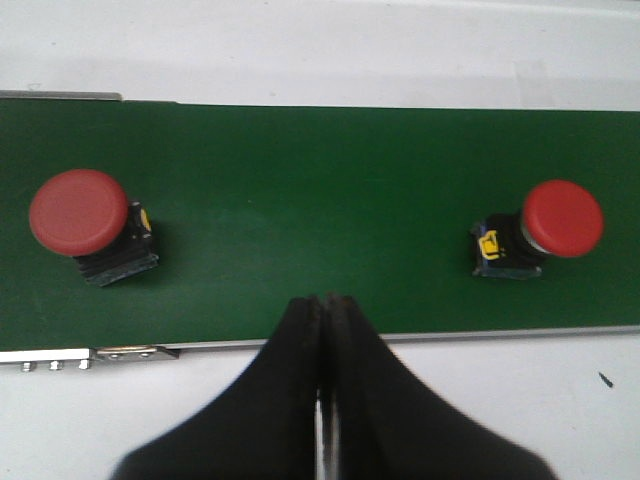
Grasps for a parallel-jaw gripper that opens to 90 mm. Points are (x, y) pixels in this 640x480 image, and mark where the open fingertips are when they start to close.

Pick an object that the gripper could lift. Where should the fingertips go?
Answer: [[498, 188], [567, 286]]

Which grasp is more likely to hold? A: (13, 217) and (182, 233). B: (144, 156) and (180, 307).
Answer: A

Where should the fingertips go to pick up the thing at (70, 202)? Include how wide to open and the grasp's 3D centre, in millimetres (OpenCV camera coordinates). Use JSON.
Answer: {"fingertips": [[45, 276], [150, 186]], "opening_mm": 65, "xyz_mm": [-110, 6, 245]}

